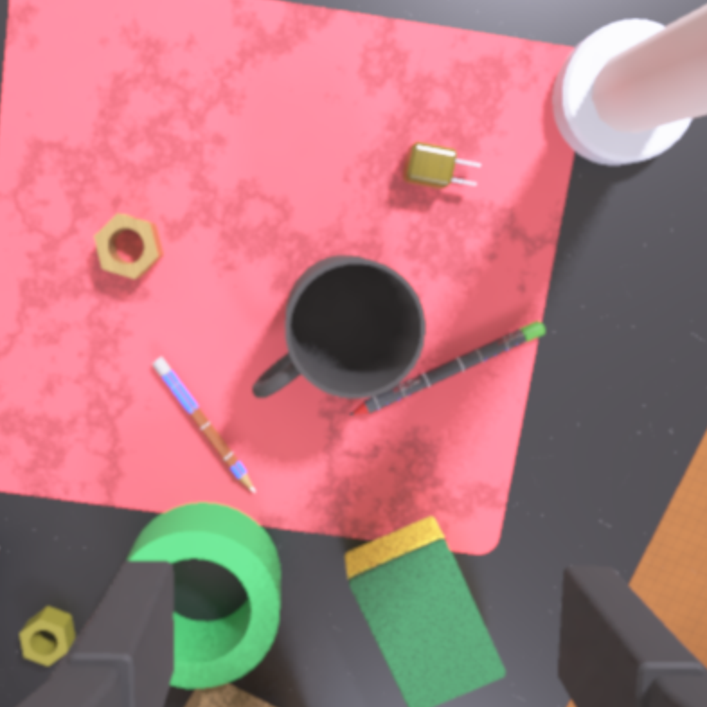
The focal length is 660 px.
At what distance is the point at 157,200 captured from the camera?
44.1cm

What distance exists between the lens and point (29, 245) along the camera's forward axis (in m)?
0.44

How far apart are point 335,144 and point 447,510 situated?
0.28m

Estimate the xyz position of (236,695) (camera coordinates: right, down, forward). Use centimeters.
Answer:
(-8.9, 25.7, 50.4)

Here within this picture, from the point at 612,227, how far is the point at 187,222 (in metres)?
0.30

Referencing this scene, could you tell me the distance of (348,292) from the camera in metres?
0.46

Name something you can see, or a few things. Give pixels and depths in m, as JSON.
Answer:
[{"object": "mug", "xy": [348, 330], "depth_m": 0.466}, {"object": "charger", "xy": [432, 166], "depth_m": 0.431}, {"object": "nut", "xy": [110, 250], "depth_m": 0.429}, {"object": "pen", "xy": [450, 367], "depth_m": 0.471}, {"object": "sponge", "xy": [423, 616], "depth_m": 0.470}, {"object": "pencil", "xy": [202, 421], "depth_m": 0.463}]

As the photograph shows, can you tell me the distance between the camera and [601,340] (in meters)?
0.49

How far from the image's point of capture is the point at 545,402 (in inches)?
19.44

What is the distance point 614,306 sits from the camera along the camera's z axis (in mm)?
486

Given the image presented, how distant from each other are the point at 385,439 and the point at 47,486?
0.25 m

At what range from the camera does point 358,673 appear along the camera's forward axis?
519 millimetres

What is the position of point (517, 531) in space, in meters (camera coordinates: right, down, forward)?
(0.121, 0.132, 0.510)

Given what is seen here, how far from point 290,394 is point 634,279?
257 mm

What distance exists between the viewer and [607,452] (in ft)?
1.66
